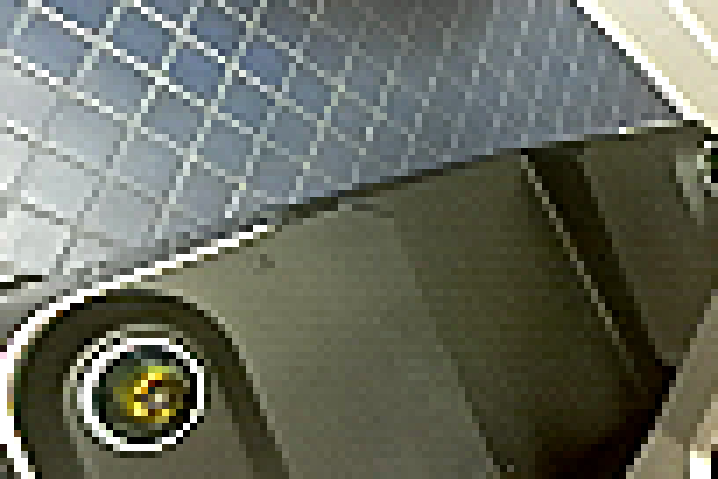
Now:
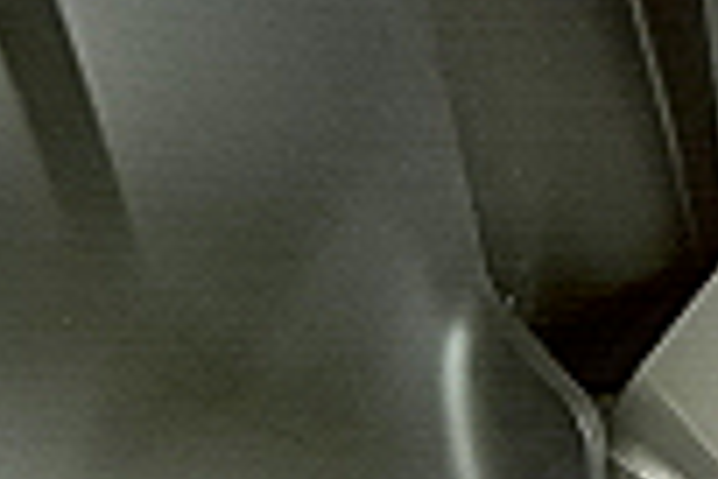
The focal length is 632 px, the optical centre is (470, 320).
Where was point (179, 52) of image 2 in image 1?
[301, 380]
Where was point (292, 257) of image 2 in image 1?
[371, 478]
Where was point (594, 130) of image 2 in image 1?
[555, 336]
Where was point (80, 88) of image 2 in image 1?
[258, 415]
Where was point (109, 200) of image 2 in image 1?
[275, 470]
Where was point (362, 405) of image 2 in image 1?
out of view
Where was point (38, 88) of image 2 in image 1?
[241, 421]
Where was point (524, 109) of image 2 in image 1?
[503, 335]
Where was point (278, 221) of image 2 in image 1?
[361, 459]
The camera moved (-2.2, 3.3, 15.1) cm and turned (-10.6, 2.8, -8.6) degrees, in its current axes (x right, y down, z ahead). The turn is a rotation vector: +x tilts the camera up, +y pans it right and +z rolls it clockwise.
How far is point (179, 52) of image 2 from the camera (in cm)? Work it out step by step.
Match in image 1: (301, 380)
Lens distortion: small
With the camera's turn undone = (301, 380) rotated by (10.6, -2.8, 8.6) degrees = (268, 234)
Shift in y = 234 - 52 = 182 px
Pixels from centre = 234 - 320 = -86 px
Depth = (focal length × move down - pixels from centre × move ahead) / shift = (632 × 3.3 - (-86) × 15.1) / 182 = (2085.6 - (-1298.6)) / 182 = 3384.2 / 182 = 18.6 cm
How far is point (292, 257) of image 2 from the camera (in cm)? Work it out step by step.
Match in image 1: (371, 478)
Lens distortion: small
With the camera's turn undone = (371, 478) rotated by (10.6, -2.8, 8.6) degrees = (329, 341)
Shift in y = 341 - 257 = 84 px
Pixels from centre = 341 - 320 = 21 px
Depth = (focal length × move down - pixels from centre × move ahead) / shift = (632 × 3.3 - 21 × 15.1) / 84 = (2085.6 - 317.1) / 84 = 1768.5 / 84 = 21.1 cm
